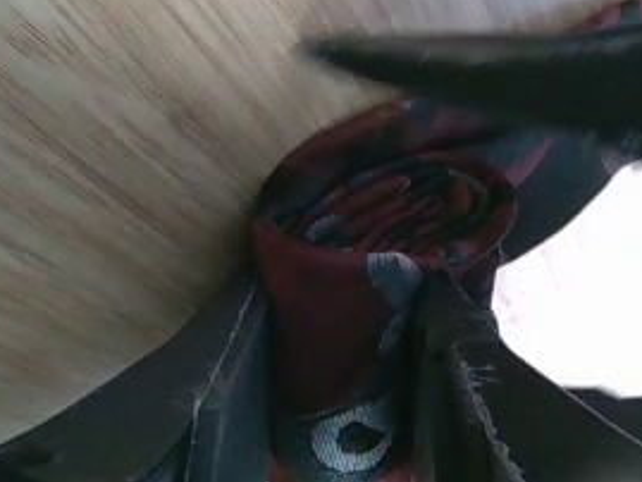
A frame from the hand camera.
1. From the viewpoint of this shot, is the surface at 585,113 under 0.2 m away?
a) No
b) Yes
b)
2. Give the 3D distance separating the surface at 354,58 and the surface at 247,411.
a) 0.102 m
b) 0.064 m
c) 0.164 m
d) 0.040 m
b)
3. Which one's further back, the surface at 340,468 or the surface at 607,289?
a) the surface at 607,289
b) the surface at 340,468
a)
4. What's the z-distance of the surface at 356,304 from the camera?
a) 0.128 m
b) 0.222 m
a)
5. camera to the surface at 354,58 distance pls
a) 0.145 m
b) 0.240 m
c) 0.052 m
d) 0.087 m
a)
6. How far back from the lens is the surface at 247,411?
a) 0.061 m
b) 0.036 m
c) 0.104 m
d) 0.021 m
c)
